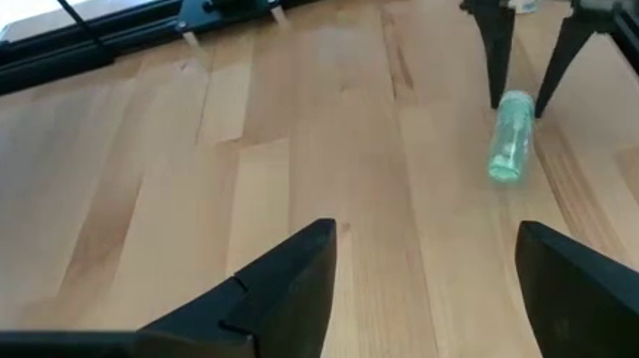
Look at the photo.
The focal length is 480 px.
Operator: Let me know the length of the bottle at (509,145).
Robot: 6.8 centimeters.
Operator: Estimate depth: the bottle at (509,145).
Robot: 32.4 centimeters.
Operator: For my lab report, what is the width of the bottle at (509,145)?
Robot: 2.6 centimeters.
